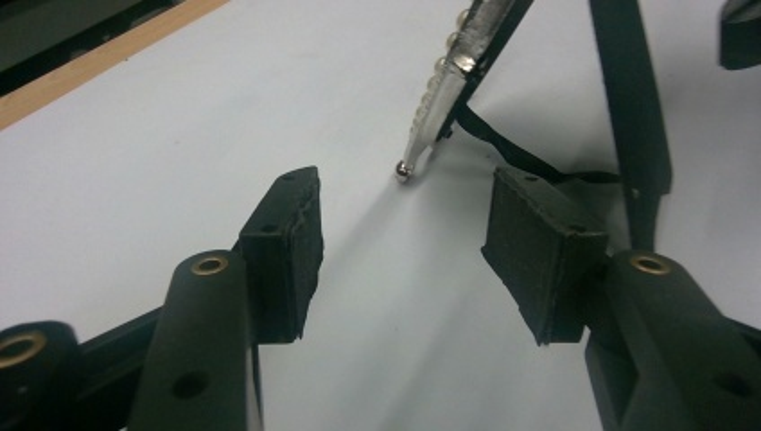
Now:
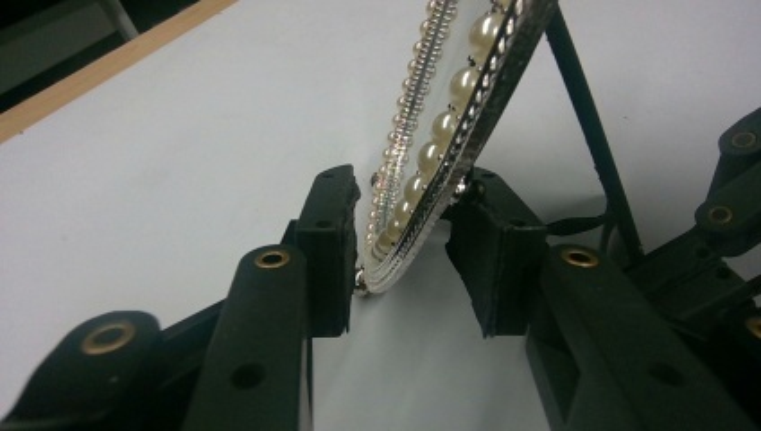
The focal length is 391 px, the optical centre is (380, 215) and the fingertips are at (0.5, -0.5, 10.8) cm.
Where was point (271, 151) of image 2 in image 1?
[349, 85]
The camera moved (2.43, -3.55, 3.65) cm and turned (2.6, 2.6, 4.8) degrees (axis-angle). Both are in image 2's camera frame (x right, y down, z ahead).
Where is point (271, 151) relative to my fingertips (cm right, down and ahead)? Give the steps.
Same point in image 1: (349, 85)
Lens distortion: small
Corrected for the turn = (349, 85) rotated by (-2.6, -2.6, -4.8) degrees = (322, 108)
Parallax in x = 322 − 271 = 51 px
Pixels from centre = 322 − 380 = -58 px
Depth = (focal length × move right − pixels from centre × move ahead) / parallax = (391 × 2.43 − (-58) × 3.65) / 51 = (950.13 − (-211.7)) / 51 = 1161.83 / 51 = 22.8 cm
Right of the camera = (x − centre x) × depth / focal length = (271 − 380) × 22.8 / 391 = -6.4 cm
Down from the camera = (y − centre y) × depth / focal length = (151 − 215) × 22.8 / 391 = -3.7 cm
From the fingertips = (right, down, depth) − fingertips = (-6.4, -3.7, 22.8) − (0.5, -0.5, 10.8) = (-6.9, -3.2, 12.0) cm
Between the fingers? no
